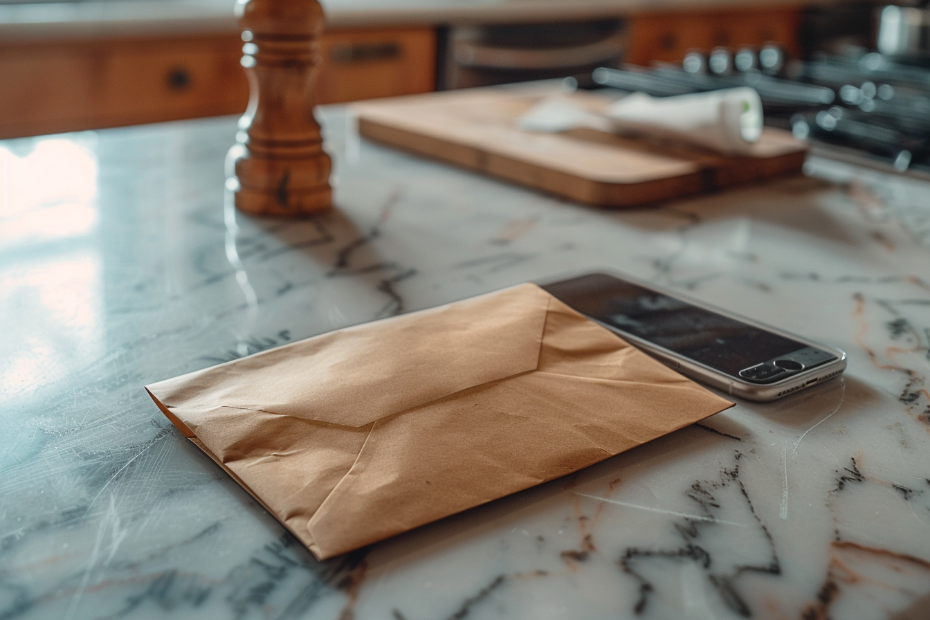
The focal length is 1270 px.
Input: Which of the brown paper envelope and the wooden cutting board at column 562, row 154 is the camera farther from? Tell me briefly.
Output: The wooden cutting board, I'd say.
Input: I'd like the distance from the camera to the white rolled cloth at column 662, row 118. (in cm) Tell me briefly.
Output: Around 86.0cm.
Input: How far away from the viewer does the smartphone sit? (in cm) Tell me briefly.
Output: I'd estimate 55.5cm.
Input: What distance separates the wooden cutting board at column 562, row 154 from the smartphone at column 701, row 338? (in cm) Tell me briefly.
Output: The distance is about 31.3cm.
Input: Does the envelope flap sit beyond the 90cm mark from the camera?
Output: no
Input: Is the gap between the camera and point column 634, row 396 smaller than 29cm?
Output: no
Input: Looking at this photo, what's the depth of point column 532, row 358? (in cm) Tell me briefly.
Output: 51.5cm, roughly.
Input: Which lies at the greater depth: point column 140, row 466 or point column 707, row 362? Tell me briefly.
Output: I'd go with point column 707, row 362.
